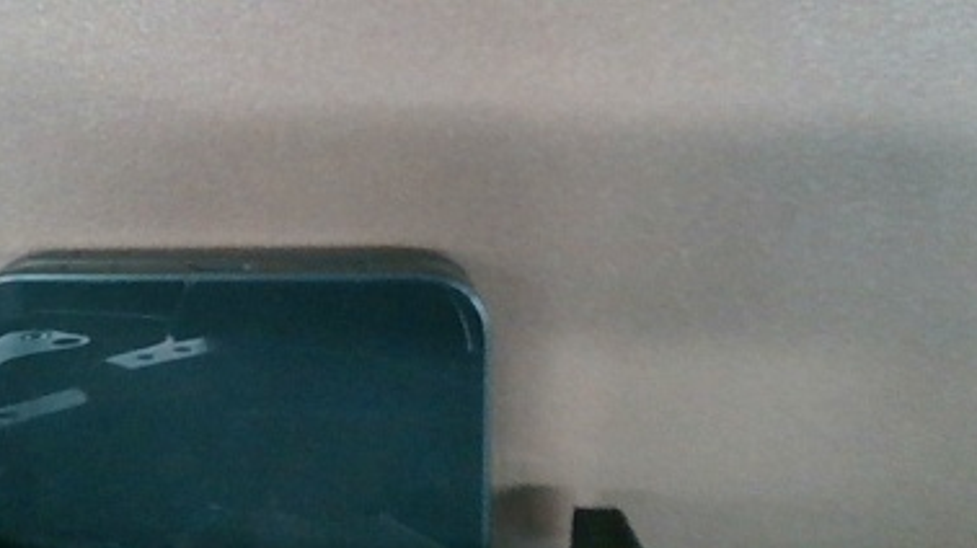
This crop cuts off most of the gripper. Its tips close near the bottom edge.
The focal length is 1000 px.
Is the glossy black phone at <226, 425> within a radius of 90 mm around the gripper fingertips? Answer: Yes.
